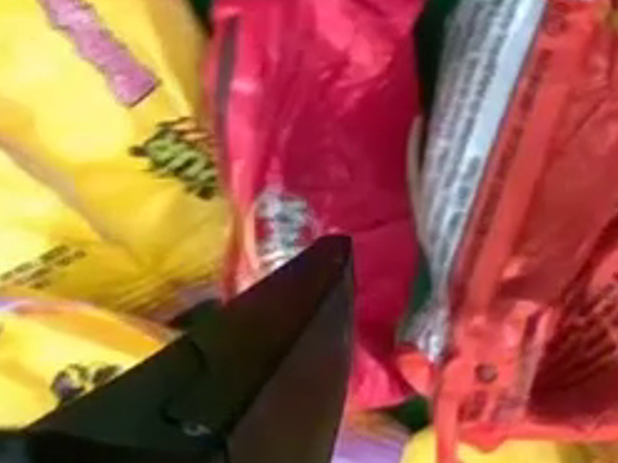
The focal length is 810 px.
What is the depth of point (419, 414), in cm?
15.5
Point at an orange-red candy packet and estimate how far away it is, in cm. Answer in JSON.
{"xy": [569, 23], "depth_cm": 10.8}
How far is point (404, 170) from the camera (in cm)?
12.0
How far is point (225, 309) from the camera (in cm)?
8.1
